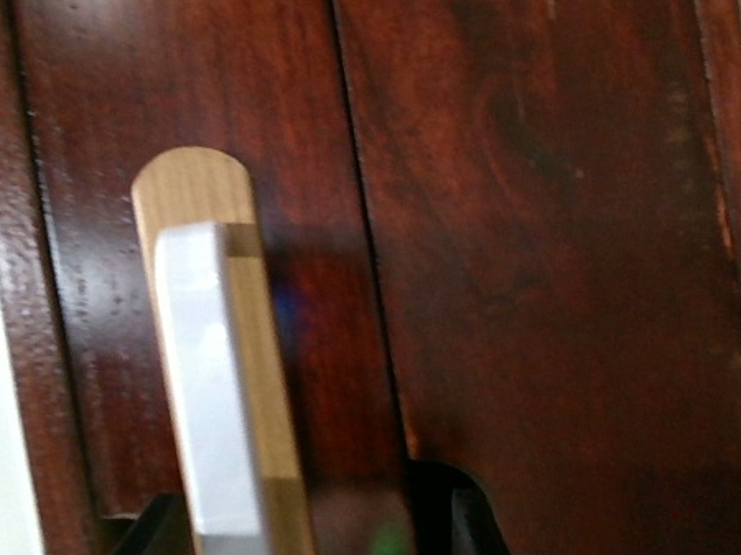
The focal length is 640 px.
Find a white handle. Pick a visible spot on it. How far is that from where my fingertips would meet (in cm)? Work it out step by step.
Where the fingertips would meet: pixel (311, 483), depth: about 16.3 cm
White handle: pixel (214, 433), depth: about 13.3 cm
Ahead = object depth - fingertip depth = 13.3 - 16.3 = -3.0 cm
Right of the fingertips: about -1.8 cm
Down from the fingertips: about -2.0 cm
Distance = sqrt(ahead^2 + right^2 + down^2) = sqrt((-3.0)^2 + (-1.8)^2 + (-2.0)^2) = 4.0 cm
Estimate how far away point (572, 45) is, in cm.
16.9
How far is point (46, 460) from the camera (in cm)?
16.1
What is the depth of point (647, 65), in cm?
17.1
